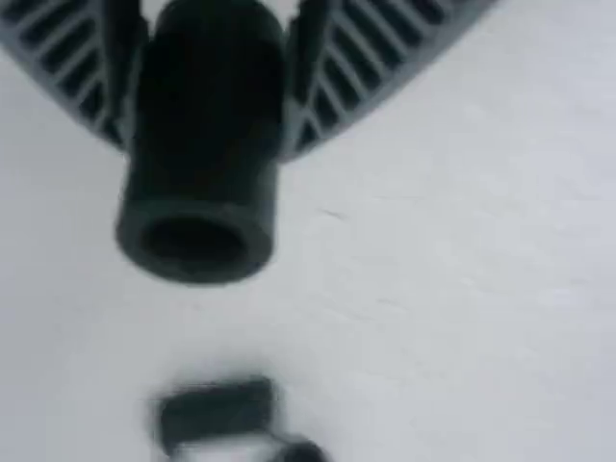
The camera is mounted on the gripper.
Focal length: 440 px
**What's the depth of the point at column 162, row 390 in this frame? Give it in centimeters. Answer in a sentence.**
The point at column 162, row 390 has a depth from the camera of 21.4 cm.

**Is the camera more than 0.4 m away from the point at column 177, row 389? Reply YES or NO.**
NO

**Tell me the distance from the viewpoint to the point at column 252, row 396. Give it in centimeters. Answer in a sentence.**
From the viewpoint of this photo, the point at column 252, row 396 is 21.1 cm away.

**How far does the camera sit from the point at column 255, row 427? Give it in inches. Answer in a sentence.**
Seen from the camera, the point at column 255, row 427 lies at a depth of 8.0 in.

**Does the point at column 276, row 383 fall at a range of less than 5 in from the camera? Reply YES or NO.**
NO

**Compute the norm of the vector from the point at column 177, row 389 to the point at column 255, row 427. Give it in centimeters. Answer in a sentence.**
distance from the point at column 177, row 389 to the point at column 255, row 427 is roughly 4.3 cm

